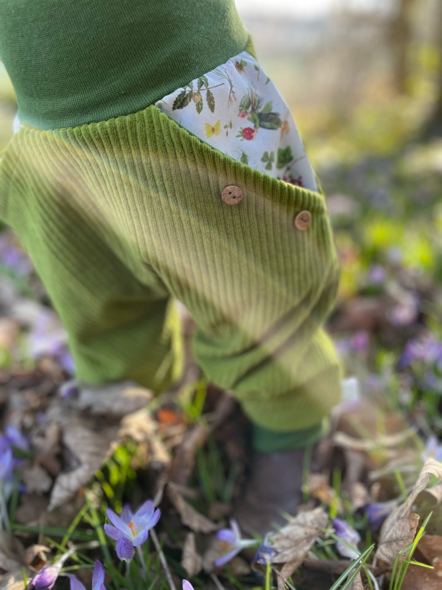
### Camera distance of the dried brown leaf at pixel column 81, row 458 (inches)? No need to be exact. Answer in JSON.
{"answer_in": 24}

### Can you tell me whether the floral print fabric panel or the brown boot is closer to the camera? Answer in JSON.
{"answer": "floral print fabric panel"}

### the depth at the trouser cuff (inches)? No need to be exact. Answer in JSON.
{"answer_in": 26}

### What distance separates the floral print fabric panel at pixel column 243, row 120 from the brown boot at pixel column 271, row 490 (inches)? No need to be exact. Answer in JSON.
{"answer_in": 12}

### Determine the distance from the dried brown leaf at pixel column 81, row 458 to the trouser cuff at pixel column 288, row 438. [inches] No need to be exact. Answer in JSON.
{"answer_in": 7}

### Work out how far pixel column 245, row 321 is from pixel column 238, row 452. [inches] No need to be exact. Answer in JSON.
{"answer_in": 7}

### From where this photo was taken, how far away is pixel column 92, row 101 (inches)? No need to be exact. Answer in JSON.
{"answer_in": 19}

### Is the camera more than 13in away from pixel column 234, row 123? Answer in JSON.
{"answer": true}

